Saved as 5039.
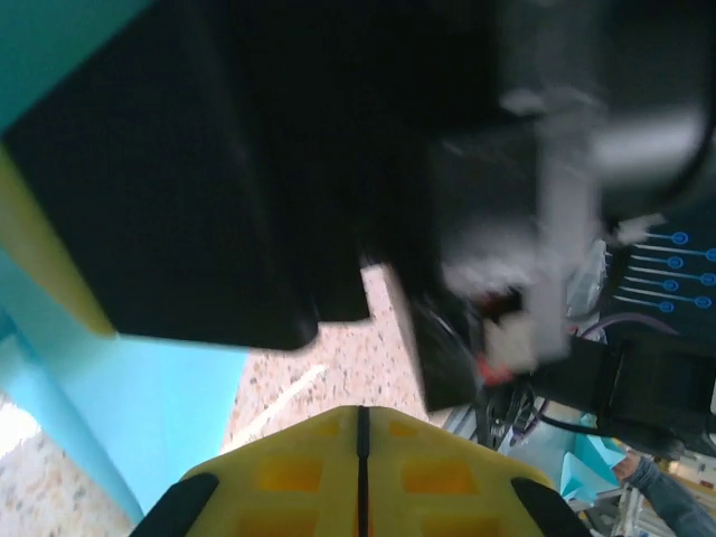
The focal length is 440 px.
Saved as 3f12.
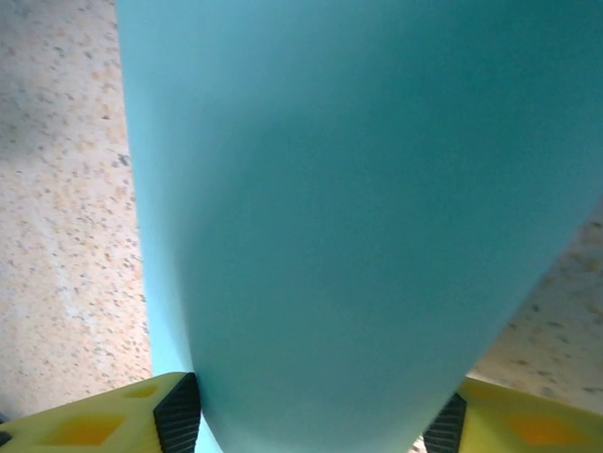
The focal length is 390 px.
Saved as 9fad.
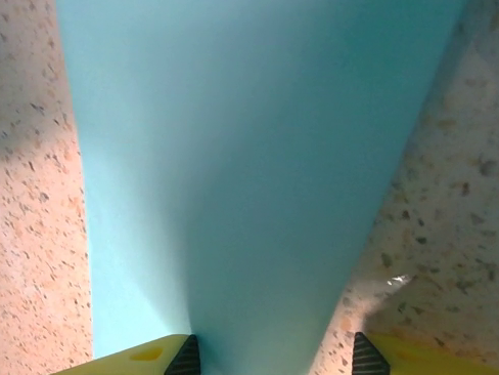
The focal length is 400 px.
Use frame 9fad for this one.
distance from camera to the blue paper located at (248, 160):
9.0 cm
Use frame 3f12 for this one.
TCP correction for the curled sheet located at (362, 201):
right by 1.0 cm; up by 4.6 cm
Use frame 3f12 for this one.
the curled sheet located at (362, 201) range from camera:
7.5 cm
